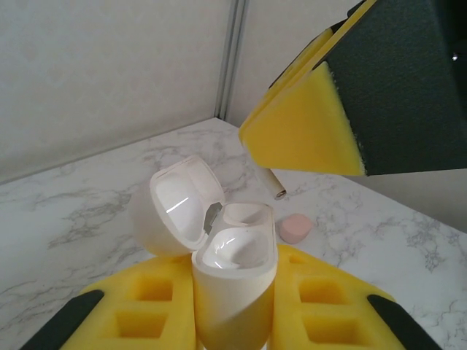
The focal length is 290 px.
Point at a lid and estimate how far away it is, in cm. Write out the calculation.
Position in the image: (171, 207)
Opposite edges: (158, 171), (196, 249)
Span in the image = √((196 − 158)² + (249 − 171)²) = 87 px
Physical span ≈ 2.2 cm
Distance = focal length × physical span / span in the image = 290 × 2.2 / 87 = 7.3 cm
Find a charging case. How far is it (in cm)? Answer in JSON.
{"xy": [182, 216], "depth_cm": 7.1}
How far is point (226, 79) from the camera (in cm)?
83.5
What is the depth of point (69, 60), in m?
0.473
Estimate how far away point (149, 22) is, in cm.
56.2
